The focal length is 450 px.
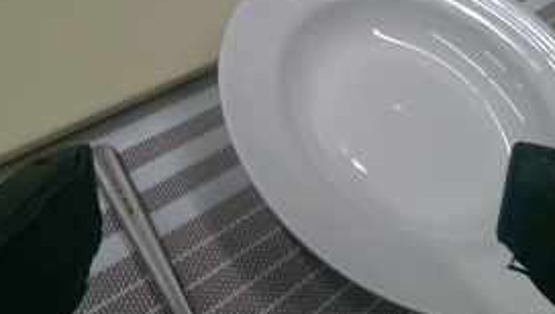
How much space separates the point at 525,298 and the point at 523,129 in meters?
0.104

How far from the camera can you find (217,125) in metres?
0.223

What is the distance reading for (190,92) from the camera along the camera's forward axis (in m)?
0.228

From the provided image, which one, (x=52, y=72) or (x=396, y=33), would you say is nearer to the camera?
(x=52, y=72)

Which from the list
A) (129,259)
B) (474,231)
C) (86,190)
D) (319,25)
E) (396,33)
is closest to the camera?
(86,190)

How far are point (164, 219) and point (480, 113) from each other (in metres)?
0.183

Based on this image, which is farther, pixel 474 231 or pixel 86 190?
pixel 474 231

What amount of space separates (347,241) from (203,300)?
6.4cm

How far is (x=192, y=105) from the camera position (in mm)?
225

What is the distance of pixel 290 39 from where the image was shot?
0.226 meters

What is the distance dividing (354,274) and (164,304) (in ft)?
0.249

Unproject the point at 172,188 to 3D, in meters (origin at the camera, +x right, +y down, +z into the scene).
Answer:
(-0.048, 0.014, 0.202)

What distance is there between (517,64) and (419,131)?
76 mm

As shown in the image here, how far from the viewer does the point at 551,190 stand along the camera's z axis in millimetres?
80

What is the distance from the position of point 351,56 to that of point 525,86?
100 millimetres

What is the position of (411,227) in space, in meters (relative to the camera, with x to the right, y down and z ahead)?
(0.061, 0.032, 0.208)

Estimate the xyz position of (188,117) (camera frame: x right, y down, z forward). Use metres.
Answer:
(-0.045, -0.020, 0.221)

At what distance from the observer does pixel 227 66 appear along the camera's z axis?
0.654ft

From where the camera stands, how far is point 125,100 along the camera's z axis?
0.202 meters

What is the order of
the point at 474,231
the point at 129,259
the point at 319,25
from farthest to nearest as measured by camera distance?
the point at 319,25 > the point at 474,231 > the point at 129,259

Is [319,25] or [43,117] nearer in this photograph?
[43,117]

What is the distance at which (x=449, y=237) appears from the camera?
0.206 metres

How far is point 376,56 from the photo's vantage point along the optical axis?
0.853 ft
